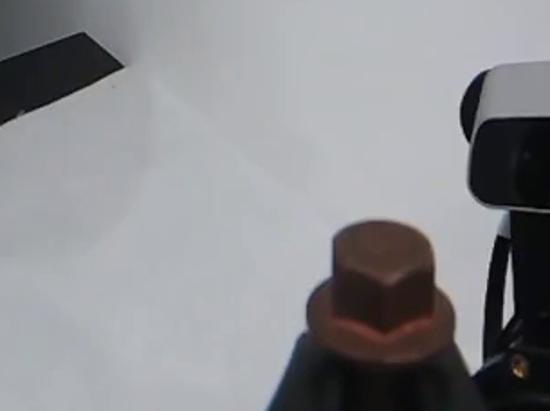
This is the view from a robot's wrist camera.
Of the spot at (386, 397) and the spot at (421, 215), the camera is farther from the spot at (421, 215).
The camera sees the spot at (549, 197) at a depth of 181 millimeters.
Given the spot at (208, 408) and the spot at (168, 103), the farther one from the lens is the spot at (168, 103).
The estimated depth of the spot at (265, 301) from the camera is 621 millimeters.
The distance separating the spot at (168, 103) and the spot at (421, 215) is roughly 230 millimeters.
The range from the camera to the spot at (247, 359) is 576 millimeters.
